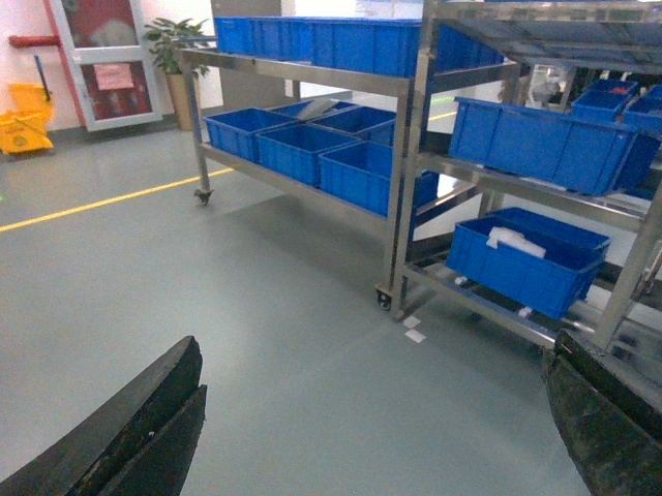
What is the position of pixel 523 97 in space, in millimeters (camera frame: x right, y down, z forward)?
(753, -658, 1697)

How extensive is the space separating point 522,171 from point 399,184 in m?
0.396

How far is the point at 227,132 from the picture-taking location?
6.965ft

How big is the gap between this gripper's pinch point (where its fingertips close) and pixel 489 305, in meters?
1.310

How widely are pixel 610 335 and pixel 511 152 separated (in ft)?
1.776

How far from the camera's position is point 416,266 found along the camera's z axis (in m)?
1.492

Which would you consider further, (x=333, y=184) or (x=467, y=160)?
(x=333, y=184)

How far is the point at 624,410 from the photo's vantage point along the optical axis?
0.077 meters

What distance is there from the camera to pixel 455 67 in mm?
1458

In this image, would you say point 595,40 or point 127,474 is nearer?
point 127,474

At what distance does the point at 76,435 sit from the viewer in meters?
0.071

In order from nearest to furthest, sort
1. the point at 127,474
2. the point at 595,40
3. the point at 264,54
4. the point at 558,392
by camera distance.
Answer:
the point at 127,474, the point at 558,392, the point at 595,40, the point at 264,54

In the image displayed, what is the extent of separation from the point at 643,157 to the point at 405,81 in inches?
27.64

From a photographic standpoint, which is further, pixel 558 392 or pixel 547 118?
pixel 547 118

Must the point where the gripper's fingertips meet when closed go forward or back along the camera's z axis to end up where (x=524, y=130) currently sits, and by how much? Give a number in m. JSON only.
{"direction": "forward", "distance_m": 1.003}

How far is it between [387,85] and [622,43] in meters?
0.611

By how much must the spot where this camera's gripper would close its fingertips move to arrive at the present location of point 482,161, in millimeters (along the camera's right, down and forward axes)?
(404, -302, 1104)

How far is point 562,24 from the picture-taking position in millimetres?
967

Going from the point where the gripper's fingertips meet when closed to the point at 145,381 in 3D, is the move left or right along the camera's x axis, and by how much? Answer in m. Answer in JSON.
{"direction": "left", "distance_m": 0.047}

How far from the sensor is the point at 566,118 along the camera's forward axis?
1.016m

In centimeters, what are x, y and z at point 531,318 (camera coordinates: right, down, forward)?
(63.8, 20.3, 138.6)

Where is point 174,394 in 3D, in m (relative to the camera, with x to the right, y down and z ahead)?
(-0.033, 0.028, 0.084)

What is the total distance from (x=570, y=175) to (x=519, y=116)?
0.670ft

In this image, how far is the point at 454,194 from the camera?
1.767 m

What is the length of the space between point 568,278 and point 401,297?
0.580 m

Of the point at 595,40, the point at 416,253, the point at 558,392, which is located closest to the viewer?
the point at 558,392

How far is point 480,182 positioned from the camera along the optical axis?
1.163 metres
